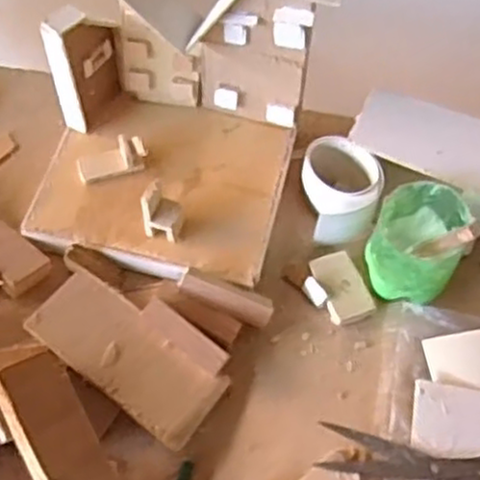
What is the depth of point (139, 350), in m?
0.474
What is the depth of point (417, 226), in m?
0.463
